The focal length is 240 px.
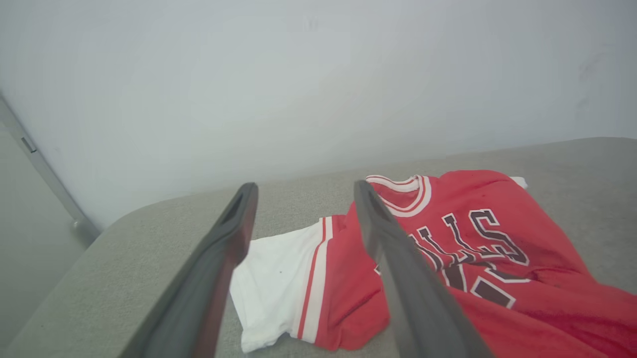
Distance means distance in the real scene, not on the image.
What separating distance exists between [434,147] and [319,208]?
439mm

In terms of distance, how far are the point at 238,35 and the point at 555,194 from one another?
1.928 feet

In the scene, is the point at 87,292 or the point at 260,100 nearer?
the point at 87,292

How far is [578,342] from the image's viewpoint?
0.14 m

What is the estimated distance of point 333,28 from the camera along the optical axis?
482 mm

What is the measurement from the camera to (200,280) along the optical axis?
6.2cm

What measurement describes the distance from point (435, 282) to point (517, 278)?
0.18 meters

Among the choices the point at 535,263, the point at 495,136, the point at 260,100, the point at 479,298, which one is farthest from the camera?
the point at 495,136

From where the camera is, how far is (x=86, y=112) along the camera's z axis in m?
0.50

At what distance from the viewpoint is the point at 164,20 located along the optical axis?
43.8 centimetres

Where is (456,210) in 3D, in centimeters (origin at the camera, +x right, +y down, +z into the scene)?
(15.3, 4.2, 26.6)

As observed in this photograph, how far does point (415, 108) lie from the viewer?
1.924ft

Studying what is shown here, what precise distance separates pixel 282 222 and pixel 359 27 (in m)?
0.41

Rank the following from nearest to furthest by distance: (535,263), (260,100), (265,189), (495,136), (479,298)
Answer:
(479,298), (535,263), (265,189), (260,100), (495,136)

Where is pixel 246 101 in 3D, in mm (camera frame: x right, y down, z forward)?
(-156, -156, 531)

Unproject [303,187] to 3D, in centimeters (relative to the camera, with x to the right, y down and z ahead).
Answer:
(-2.4, 2.6, 42.5)

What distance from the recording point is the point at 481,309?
171 millimetres

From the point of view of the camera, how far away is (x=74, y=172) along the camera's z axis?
560 mm

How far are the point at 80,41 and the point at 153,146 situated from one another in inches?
9.31

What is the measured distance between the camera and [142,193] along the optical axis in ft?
2.00

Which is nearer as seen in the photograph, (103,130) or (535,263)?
(535,263)

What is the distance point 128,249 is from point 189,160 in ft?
0.94

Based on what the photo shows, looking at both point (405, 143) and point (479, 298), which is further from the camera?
point (405, 143)
